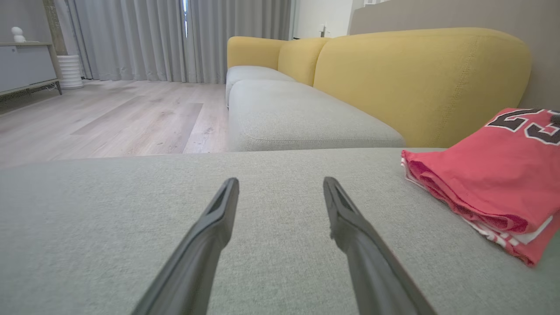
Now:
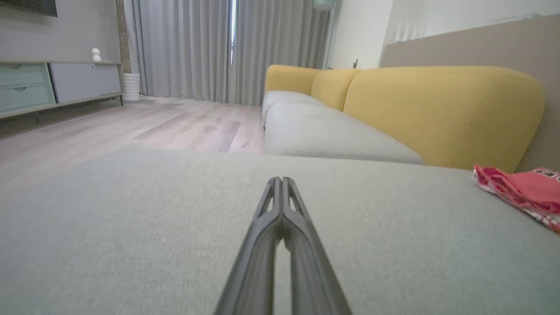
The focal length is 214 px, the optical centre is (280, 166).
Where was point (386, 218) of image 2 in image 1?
hidden
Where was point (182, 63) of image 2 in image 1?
[128, 39]
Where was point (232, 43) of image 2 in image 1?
[186, 13]
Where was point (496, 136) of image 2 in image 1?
[481, 108]
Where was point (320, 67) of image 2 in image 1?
[286, 37]
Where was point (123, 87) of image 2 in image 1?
[59, 72]
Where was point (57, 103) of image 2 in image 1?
out of view
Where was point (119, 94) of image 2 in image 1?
[55, 81]
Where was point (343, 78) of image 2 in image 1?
[311, 49]
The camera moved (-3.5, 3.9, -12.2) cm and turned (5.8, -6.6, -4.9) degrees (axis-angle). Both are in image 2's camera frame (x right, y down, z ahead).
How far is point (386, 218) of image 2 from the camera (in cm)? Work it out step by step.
In image 1: hidden, so can't triangulate
Depth by eye ~ 29.7 cm
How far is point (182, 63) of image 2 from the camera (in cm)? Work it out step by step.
In image 1: (128, 39)
Lens distortion: too large to triangulate
Depth by eye ~ 335.1 cm
